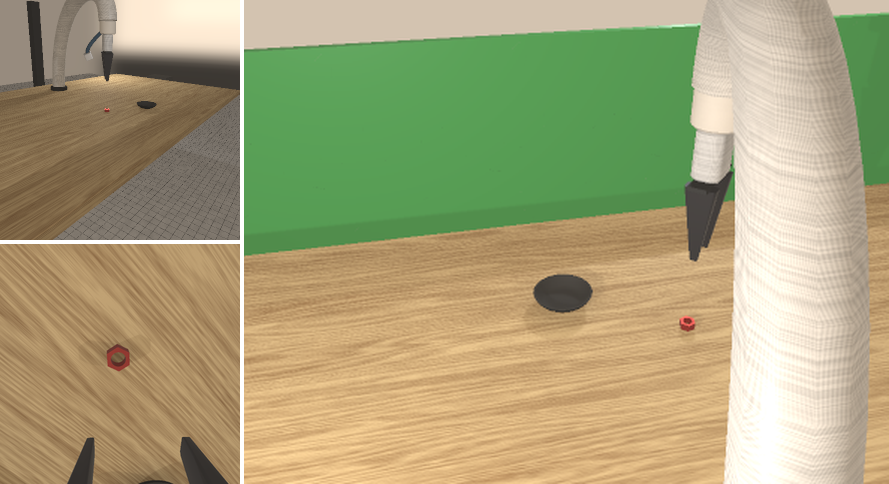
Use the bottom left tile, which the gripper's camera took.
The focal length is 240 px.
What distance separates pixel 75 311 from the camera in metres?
0.200

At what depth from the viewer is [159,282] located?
196 mm

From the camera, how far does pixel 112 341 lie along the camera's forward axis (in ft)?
0.691

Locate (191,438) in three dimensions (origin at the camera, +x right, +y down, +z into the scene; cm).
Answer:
(7.7, 8.0, 25.2)

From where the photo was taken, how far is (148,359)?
21.8 centimetres

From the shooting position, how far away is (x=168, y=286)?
19.8cm

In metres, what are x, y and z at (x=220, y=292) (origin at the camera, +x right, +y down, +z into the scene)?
(0.082, -0.059, 0.202)

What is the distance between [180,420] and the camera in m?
0.244

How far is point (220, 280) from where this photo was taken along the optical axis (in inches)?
7.81

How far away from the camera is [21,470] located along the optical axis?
0.836 feet

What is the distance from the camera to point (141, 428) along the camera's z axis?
0.245 metres
